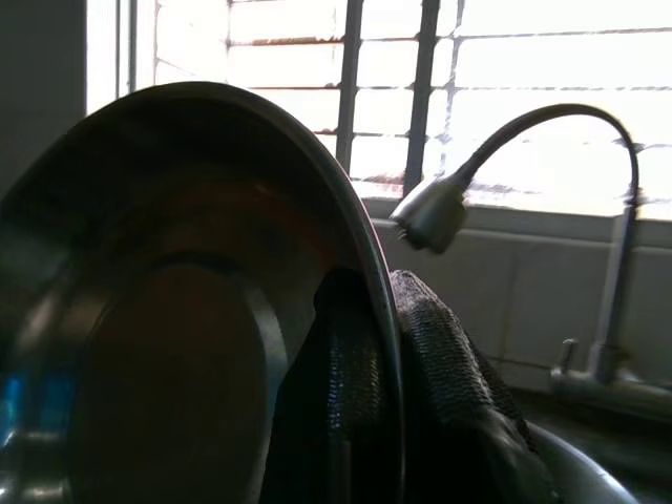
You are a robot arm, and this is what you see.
what is distance between point (210, 352) and point (277, 314)
1) 2.6 centimeters
2) 1.3 centimeters
1) 2.6 centimeters
How far from the camera would you say point (277, 314) is?
1) 13.1 centimeters
2) 21.3 centimeters
1) 13.1 centimeters
For this image, is the camera closer to point (198, 334) or not, when compared with point (431, 391)?
1) No
2) Yes
1) No
Find the distance between point (202, 251) and point (198, 334).
1) 2.9 centimeters
2) 5.1 centimeters
1) 2.9 centimeters
How far is point (255, 134) away from point (431, 391)?
1) 3.9 centimeters
2) 8.2 centimeters
3) 1.8 centimeters
4) 17.3 centimeters
2) 8.2 centimeters
For this image, determine the depth of point (189, 246).
1) 15.3 centimeters
2) 28.0 centimeters
1) 15.3 centimeters
